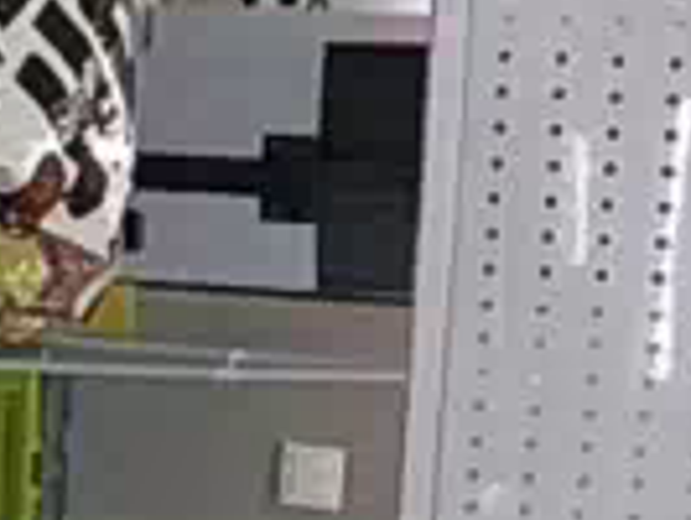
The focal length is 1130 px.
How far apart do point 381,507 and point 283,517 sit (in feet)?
0.645

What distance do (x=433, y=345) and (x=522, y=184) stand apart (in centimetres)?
8.3

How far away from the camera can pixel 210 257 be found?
2.234 m

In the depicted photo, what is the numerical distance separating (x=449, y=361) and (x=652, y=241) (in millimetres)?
105

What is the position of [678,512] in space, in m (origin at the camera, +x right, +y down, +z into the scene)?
(0.151, 0.115, 0.538)

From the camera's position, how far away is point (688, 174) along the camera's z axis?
0.516 m

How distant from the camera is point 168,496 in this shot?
2.270 meters

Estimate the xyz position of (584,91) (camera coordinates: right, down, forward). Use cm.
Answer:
(10.5, -7.6, 51.2)

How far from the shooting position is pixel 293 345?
2240 millimetres

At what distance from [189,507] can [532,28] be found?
6.237 ft

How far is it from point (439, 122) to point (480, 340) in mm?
101

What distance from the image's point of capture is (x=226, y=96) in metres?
2.194

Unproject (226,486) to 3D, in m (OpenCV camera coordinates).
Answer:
(-0.244, 0.452, 2.260)

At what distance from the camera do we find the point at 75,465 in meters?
2.282

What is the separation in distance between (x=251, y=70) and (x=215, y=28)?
11.0cm

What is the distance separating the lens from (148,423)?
2266 millimetres

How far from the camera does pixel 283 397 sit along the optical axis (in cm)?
224.3

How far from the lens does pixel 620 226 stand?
519mm
